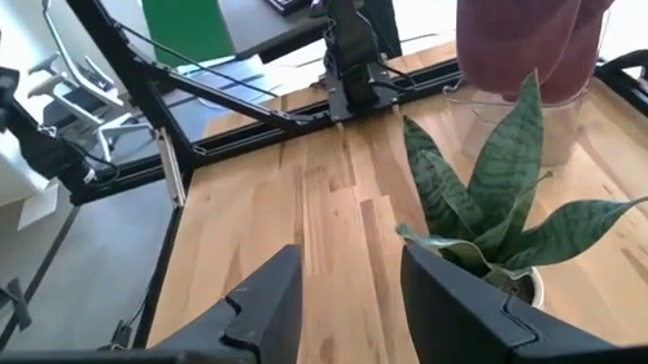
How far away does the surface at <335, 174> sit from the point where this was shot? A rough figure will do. Around 71 cm
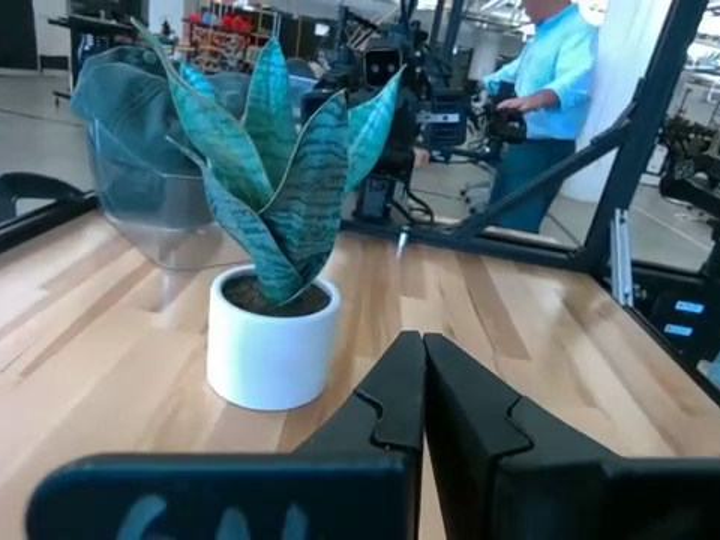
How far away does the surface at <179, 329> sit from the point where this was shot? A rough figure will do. Around 43 cm
